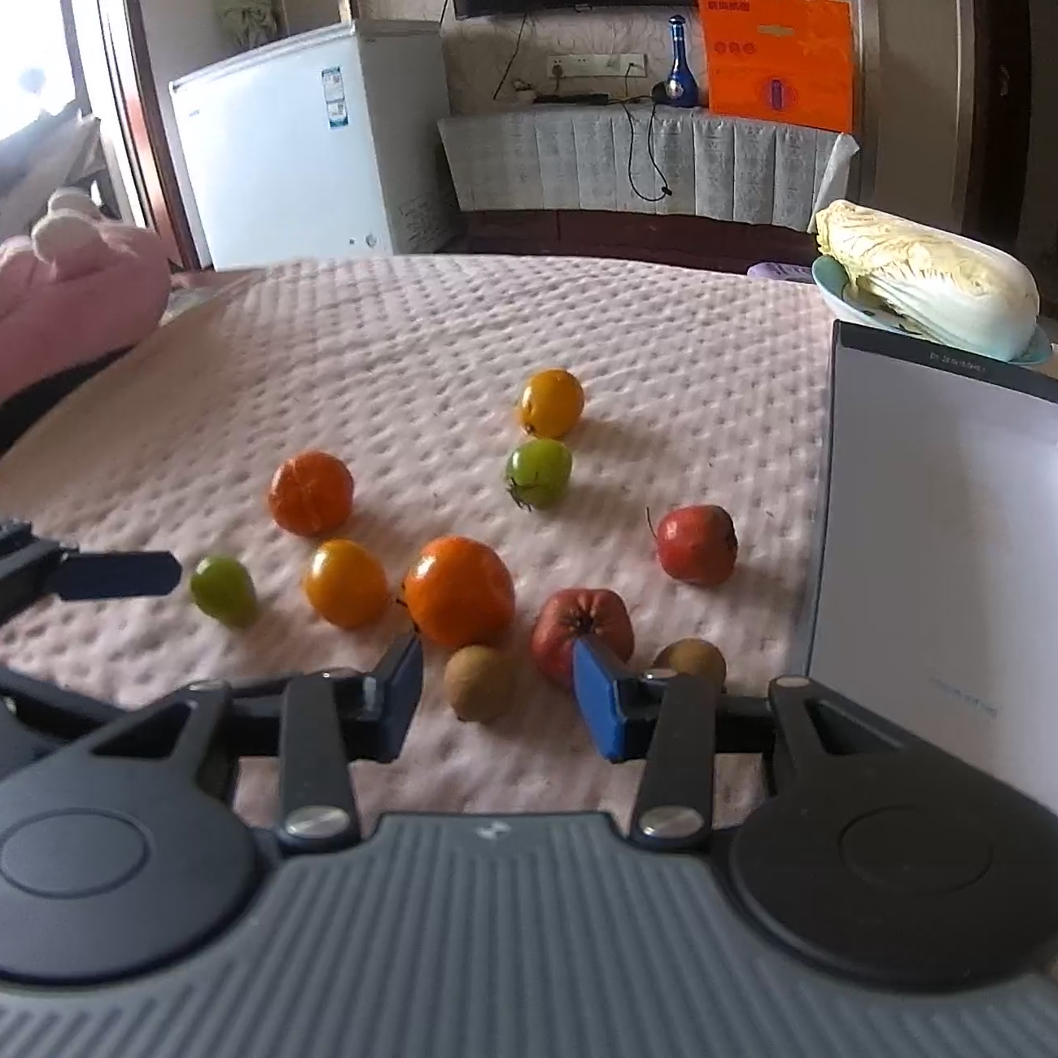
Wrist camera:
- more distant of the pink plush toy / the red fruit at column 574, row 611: The pink plush toy
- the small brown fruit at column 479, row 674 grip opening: 22 millimeters
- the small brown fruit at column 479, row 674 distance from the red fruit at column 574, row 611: 35 millimeters
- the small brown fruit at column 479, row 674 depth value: 182 millimeters
